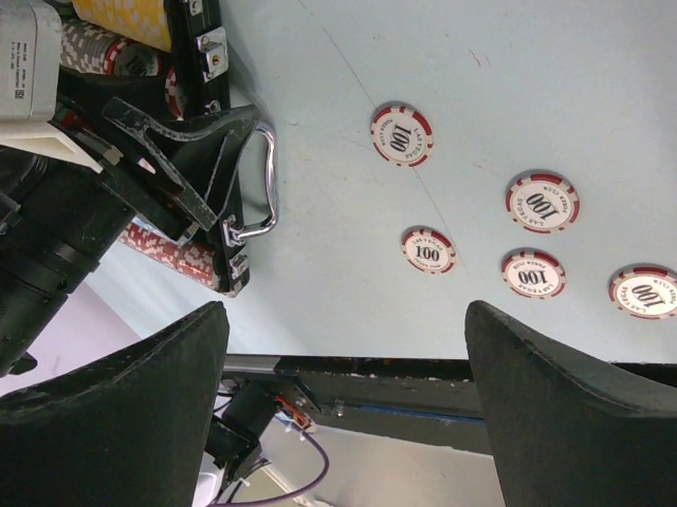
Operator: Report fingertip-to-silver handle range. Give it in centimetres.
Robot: 24.7 cm
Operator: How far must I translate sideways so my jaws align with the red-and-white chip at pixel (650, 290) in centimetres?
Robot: Right: 17.9 cm
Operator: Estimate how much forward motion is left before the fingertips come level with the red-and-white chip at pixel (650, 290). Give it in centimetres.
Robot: 7.0 cm
